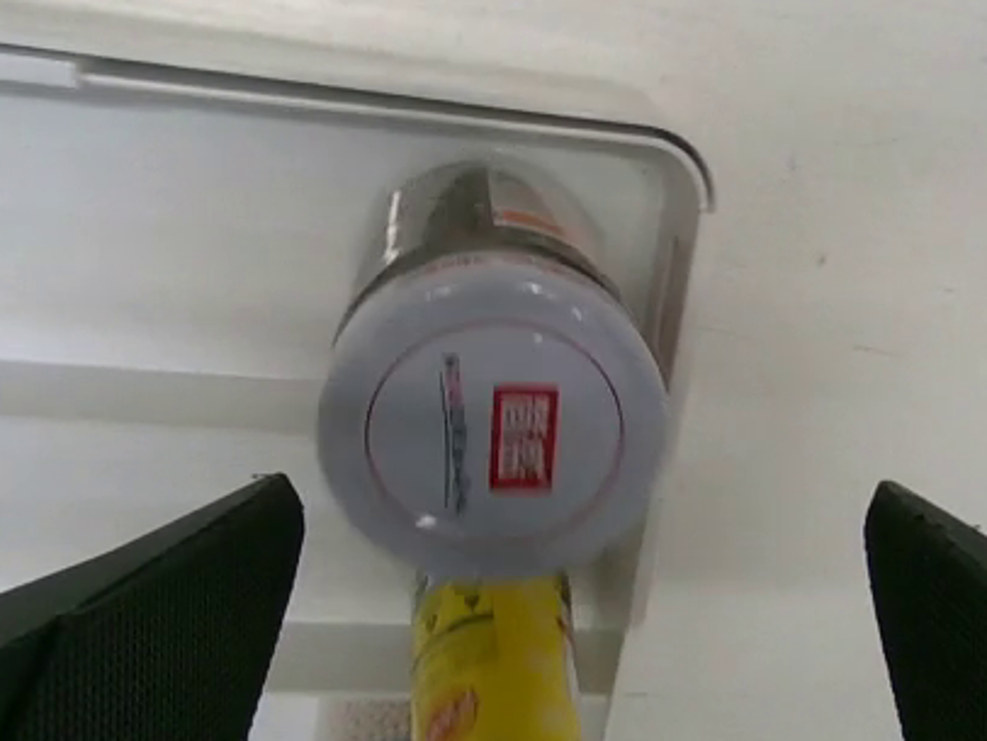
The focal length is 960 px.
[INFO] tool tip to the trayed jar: 0.024 m
